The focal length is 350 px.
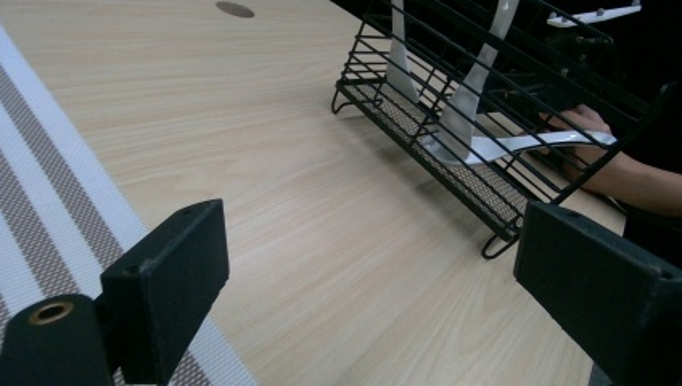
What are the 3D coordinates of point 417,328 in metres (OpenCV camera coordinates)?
(0.043, 0.077, 0.198)

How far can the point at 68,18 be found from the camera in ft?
1.015

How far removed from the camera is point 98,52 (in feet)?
0.943

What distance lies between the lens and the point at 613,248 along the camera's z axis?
0.069 m

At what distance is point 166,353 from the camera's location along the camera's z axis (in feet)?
0.217

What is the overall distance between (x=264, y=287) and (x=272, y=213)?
0.054 metres

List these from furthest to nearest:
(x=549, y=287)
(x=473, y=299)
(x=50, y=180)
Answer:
(x=473, y=299)
(x=50, y=180)
(x=549, y=287)

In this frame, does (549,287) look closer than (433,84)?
Yes

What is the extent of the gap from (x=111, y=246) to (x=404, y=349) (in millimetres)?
159

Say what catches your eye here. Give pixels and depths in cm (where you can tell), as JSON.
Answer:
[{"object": "striped mat", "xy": [50, 200], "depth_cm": 17.9}, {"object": "rack", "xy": [484, 113]}]

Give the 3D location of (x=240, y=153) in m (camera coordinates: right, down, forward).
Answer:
(-0.073, -0.029, 0.255)

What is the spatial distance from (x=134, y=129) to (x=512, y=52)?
24.9 cm

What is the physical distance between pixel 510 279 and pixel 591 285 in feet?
0.653

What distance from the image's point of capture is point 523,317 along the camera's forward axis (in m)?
0.231

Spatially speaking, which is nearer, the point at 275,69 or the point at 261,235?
the point at 261,235

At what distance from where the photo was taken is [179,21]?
0.379 metres

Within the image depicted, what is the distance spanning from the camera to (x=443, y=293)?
0.731 feet

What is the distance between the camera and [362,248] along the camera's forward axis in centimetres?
22.9
